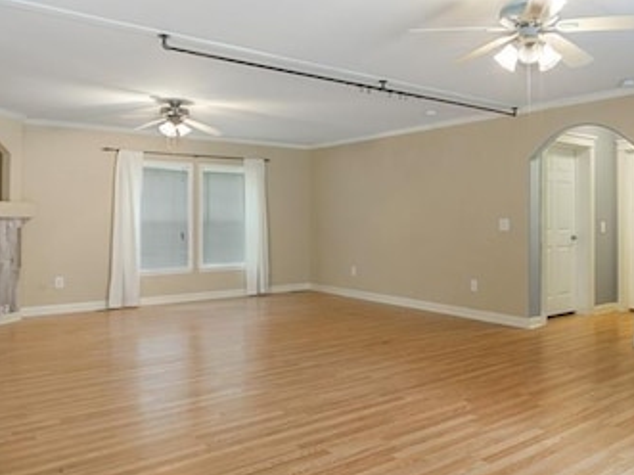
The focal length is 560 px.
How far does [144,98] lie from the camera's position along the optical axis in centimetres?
613

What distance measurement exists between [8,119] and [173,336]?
11.0 ft

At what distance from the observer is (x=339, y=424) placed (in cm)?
336

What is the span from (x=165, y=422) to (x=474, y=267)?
4.29 metres

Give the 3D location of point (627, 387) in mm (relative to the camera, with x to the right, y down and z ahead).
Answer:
(2251, 1094, 3734)

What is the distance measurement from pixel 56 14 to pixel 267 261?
578cm

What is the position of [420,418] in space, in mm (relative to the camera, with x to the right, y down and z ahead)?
(649, 1122, 3382)

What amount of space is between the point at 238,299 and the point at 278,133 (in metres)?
2.56

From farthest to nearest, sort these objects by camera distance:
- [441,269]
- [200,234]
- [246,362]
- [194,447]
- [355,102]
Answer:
[200,234] → [441,269] → [355,102] → [246,362] → [194,447]

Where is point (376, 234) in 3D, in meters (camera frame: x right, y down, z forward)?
(0.91, -0.04, 8.27)

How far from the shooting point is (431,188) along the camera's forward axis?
23.9 feet

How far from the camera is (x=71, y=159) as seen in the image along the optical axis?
25.9 feet

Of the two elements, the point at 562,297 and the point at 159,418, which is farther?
the point at 562,297

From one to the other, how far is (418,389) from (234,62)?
2.89 m

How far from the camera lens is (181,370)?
477 cm

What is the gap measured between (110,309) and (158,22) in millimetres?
5138

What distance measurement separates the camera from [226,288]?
29.8ft

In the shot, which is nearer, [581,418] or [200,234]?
[581,418]

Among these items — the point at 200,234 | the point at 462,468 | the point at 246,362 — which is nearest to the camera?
the point at 462,468

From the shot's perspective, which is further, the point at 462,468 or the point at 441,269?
the point at 441,269

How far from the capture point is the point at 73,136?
26.0ft

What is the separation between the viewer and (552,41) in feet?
10.1

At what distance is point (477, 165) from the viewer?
21.7 feet
